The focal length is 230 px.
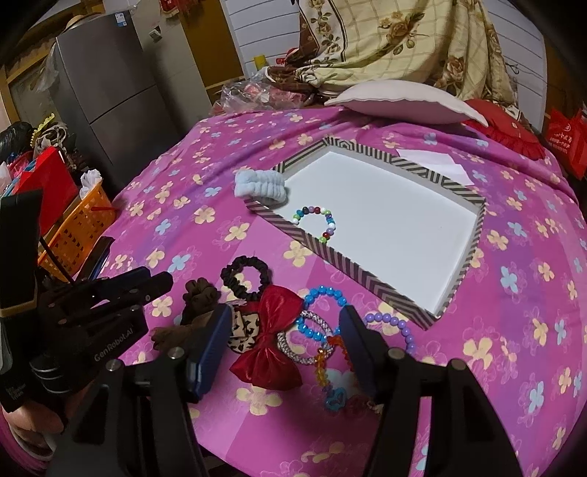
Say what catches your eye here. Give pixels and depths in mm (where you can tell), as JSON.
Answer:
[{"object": "brown scrunchie", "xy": [200, 294], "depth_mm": 258}, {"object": "blue bead bracelet", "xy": [319, 305]}, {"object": "light blue scrunchie", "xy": [261, 185], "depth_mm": 321}, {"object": "red bow", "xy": [272, 341], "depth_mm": 212}, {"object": "grey fridge", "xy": [110, 92]}, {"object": "striped tray", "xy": [330, 253], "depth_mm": 247}]

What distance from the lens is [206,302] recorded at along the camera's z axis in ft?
0.83

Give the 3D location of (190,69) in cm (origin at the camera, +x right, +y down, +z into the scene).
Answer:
(-66.9, -130.5, 111.8)

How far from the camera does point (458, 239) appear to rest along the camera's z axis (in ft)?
0.79

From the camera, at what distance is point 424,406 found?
0.14 m

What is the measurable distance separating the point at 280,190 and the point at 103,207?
0.50m

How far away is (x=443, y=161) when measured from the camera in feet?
1.16

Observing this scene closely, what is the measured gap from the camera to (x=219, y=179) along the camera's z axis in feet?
1.55

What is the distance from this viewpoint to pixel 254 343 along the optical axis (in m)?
0.21

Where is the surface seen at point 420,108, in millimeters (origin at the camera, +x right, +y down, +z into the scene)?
(335, -349, 390)

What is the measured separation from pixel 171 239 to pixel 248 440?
33.8 cm

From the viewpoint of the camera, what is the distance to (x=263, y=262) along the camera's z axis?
0.27 metres

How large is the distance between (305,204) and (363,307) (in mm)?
188

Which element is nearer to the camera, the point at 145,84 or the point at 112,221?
the point at 112,221

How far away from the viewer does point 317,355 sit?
193 millimetres

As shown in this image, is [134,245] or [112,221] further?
[112,221]

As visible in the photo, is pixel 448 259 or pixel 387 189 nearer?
pixel 448 259

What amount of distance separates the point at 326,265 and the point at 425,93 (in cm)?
51.1
